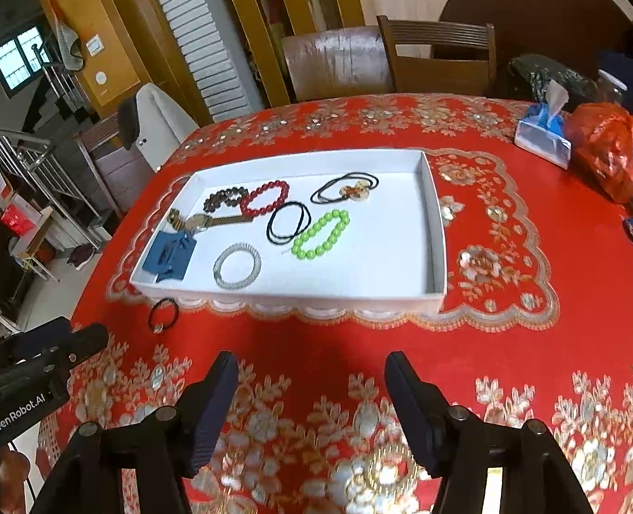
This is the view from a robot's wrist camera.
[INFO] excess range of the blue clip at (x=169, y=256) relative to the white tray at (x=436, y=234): 5 cm.
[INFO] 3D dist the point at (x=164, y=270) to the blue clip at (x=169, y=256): 2 cm.
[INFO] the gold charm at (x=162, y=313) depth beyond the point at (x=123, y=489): 13 cm.
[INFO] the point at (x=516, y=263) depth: 24 cm.
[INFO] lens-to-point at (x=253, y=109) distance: 110 cm.
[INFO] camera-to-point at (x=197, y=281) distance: 30 cm.
